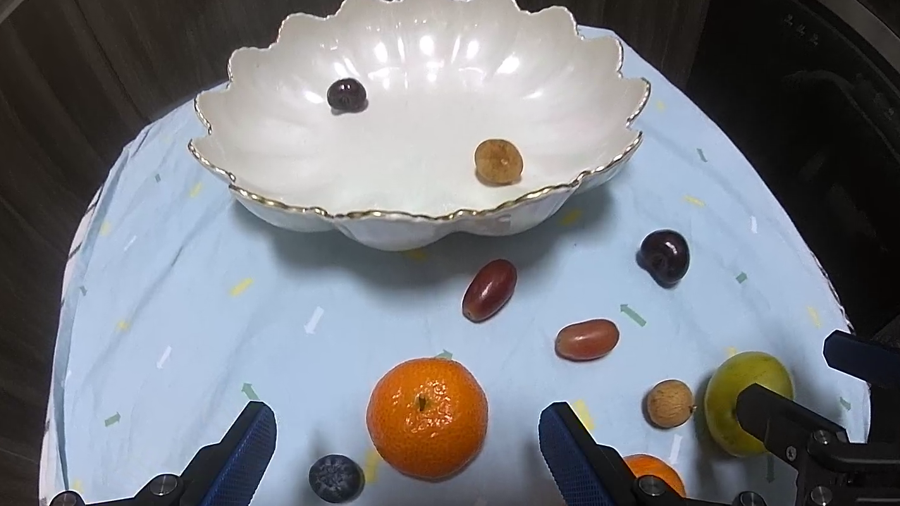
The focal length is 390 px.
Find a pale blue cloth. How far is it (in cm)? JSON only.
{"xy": [191, 305], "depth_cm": 20.7}
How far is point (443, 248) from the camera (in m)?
0.208
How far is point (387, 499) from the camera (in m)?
0.149
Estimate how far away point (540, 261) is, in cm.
19.7
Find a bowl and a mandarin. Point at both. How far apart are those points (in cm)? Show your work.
Bowl: pixel (451, 74), depth ≈ 28.5 cm
Mandarin: pixel (427, 413), depth ≈ 13.3 cm
Offset across the image ≈ 23.3 cm
Depth offset = 28.5 − 13.3 = 15.2 cm
Total distance = √(offset across the image² + depth offset²) = √(23.3² + 15.2²) = 27.8 cm
